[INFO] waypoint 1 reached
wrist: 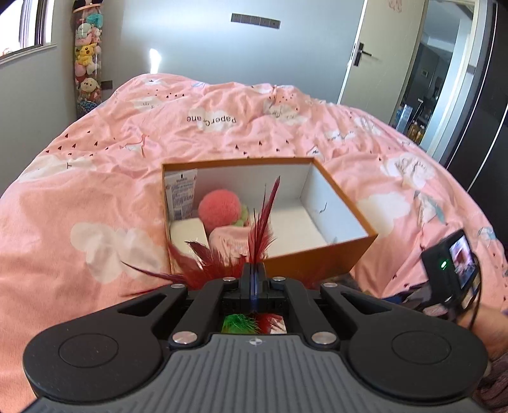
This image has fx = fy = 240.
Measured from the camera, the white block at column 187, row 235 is fifteen inches away.
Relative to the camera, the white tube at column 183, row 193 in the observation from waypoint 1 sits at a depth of fifteen inches.
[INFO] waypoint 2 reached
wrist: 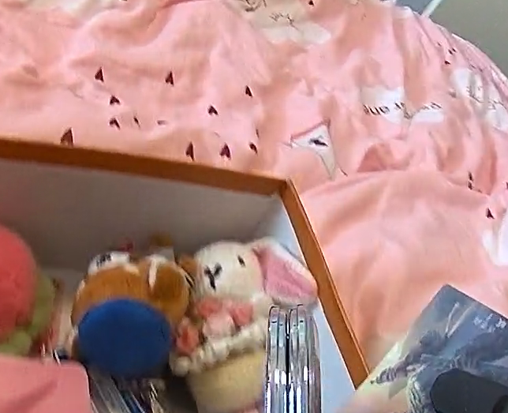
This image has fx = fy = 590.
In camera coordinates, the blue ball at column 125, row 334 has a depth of twelve inches.
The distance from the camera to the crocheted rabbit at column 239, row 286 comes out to fifteen inches.
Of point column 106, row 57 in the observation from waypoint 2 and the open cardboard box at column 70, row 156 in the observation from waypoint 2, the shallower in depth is the open cardboard box at column 70, row 156 in the observation from waypoint 2.
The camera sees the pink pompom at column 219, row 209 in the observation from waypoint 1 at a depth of sixteen inches.
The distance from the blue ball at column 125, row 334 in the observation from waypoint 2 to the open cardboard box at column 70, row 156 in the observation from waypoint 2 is four inches.
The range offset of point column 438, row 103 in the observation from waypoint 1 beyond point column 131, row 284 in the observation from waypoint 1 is eighty-two inches.
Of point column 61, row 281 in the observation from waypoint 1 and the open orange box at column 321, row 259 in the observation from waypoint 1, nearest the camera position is point column 61, row 281 in the observation from waypoint 1.
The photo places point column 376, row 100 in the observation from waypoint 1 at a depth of eighty-three inches.
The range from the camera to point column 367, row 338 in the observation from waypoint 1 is two inches.
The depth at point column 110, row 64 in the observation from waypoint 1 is sixty-three inches.
